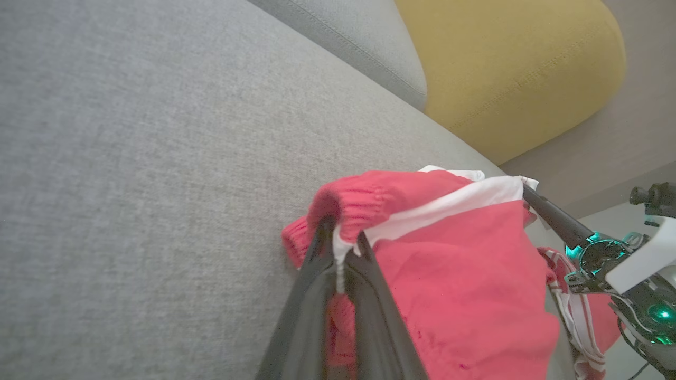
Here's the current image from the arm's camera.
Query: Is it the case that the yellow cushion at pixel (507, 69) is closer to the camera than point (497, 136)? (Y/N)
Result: Y
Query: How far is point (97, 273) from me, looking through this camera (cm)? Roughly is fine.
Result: The camera is 8 cm from point (97, 273).
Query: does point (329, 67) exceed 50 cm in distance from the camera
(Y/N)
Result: N
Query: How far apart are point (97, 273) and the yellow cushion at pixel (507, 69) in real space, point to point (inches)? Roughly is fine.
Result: ~26 in
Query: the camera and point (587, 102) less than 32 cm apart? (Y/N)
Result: N
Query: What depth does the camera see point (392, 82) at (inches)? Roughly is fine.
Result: Point (392, 82) sits about 20 in away.
